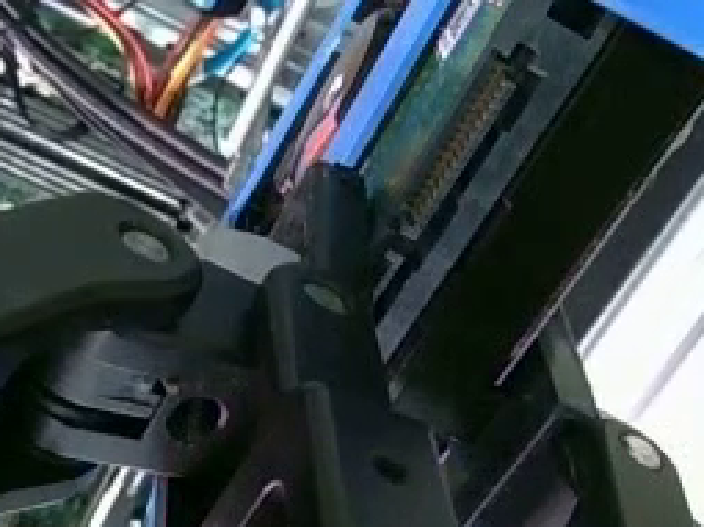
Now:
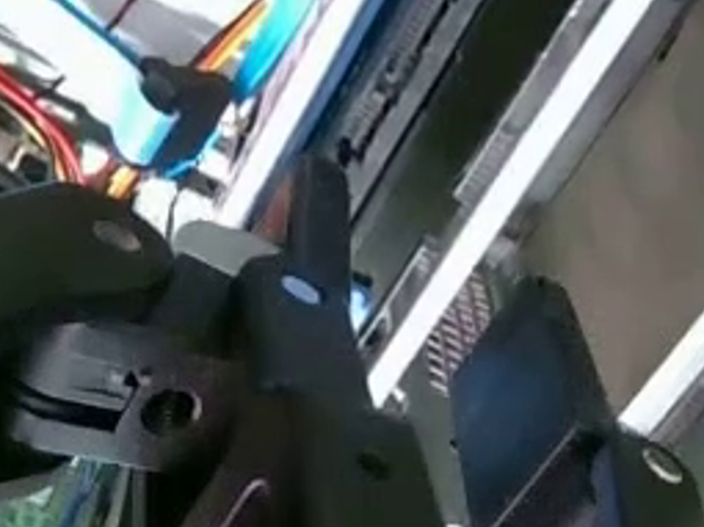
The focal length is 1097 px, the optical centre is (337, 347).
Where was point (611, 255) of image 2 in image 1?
hidden
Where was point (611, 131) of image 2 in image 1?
hidden
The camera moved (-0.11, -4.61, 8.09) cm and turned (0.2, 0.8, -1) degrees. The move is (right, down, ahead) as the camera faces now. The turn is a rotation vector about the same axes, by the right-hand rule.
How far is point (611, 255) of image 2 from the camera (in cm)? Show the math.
In image 1: hidden, so can't triangulate
Depth by eye ≈ 28.7 cm
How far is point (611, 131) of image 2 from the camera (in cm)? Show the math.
In image 1: hidden, so can't triangulate
Depth by eye ≈ 32.5 cm
